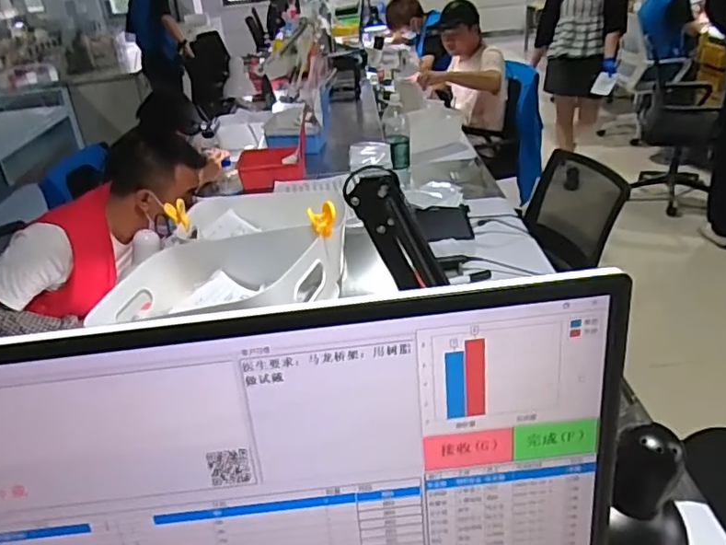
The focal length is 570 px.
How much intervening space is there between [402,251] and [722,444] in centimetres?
126.4

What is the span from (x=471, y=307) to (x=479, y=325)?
0.034ft

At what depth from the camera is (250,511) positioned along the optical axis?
292mm

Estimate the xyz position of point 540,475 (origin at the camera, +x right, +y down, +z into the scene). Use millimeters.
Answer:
(91, 104, 301)

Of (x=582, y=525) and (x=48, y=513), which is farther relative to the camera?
(x=582, y=525)

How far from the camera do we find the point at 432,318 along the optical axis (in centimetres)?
26.1

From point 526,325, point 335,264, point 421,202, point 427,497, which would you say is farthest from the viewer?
point 421,202

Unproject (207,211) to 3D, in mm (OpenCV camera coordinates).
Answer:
(-310, -122, 1131)

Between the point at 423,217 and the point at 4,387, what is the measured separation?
140.3cm

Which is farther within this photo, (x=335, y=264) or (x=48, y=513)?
(x=335, y=264)

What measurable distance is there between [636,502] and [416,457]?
1.282ft

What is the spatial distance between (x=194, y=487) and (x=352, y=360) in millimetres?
104

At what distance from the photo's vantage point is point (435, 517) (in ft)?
1.00

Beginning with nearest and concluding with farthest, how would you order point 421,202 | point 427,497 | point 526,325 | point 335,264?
point 526,325
point 427,497
point 335,264
point 421,202

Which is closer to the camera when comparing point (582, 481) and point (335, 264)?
point (582, 481)

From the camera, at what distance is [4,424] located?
0.26 meters

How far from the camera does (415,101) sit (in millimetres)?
2619

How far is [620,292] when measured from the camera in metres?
0.27

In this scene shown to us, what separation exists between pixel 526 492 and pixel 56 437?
23.8 centimetres

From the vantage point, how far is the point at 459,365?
0.27 metres

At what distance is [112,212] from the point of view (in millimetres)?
1386

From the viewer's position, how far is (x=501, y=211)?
171.7cm

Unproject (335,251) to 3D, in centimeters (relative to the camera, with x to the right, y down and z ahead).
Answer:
(-5.0, -3.8, 103.7)
